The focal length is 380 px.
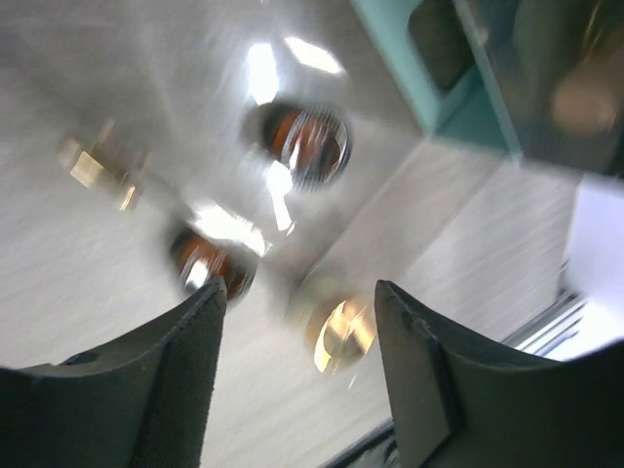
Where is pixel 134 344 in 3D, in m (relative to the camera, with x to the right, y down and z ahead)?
(-0.039, 0.024, 0.083)

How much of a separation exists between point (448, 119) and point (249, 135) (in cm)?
16.3

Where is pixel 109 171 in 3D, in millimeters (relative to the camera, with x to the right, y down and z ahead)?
(-106, -34, 198)

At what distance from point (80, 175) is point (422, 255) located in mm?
281

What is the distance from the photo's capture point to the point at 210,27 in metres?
0.199

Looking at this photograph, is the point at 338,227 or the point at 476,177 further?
the point at 476,177

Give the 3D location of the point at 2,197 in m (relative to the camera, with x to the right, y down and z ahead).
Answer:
(-0.148, -0.019, 0.181)

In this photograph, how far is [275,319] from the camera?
295 millimetres

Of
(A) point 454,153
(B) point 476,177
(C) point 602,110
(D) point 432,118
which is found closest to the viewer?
(C) point 602,110

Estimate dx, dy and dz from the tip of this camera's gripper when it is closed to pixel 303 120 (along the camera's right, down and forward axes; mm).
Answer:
(-2, -83, 64)

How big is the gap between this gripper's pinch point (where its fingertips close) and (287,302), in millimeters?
150

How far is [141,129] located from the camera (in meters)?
0.200

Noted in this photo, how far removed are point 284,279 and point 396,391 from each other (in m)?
0.179

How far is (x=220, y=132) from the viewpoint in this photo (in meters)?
0.222

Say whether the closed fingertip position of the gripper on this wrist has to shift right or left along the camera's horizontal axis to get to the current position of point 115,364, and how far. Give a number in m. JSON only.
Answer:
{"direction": "left", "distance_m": 0.032}

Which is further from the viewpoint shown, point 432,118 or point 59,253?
point 432,118

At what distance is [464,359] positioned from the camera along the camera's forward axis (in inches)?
2.76

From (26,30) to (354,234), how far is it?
228 mm

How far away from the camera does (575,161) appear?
0.203m

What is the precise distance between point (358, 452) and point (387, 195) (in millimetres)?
307

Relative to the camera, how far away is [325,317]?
0.260 meters

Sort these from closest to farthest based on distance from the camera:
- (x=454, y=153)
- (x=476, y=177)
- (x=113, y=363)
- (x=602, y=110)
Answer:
(x=113, y=363) < (x=602, y=110) < (x=454, y=153) < (x=476, y=177)

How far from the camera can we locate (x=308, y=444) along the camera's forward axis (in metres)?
0.379

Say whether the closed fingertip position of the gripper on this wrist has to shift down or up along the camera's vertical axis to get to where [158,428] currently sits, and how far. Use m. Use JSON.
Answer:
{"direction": "down", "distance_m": 0.021}

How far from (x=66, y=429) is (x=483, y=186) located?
379mm

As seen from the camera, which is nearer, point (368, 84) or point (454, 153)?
point (368, 84)

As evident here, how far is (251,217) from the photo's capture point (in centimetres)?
25.3
